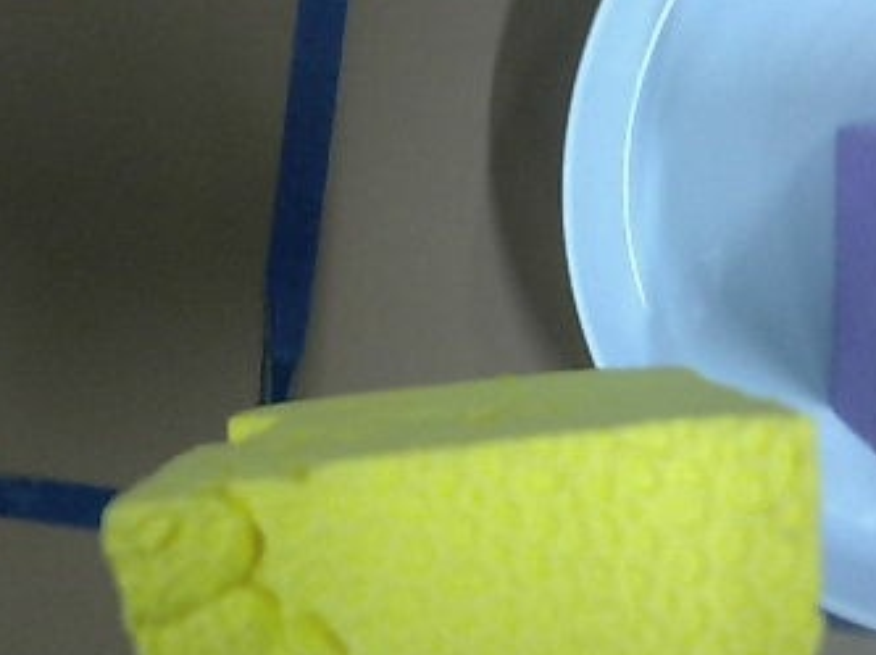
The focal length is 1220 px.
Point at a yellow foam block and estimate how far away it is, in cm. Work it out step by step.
Pixel: (480, 640)
Endpoints: (132, 633), (819, 633)
Apparent span = 819 - 132 = 687 px
Physical span ≈ 6.1 cm
Distance from the camera = focal length · physical span / apparent span = 1220 · 6.1 / 687 = 10.8 cm
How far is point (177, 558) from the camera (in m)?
0.107
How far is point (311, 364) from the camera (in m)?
0.260
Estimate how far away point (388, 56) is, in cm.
25.0
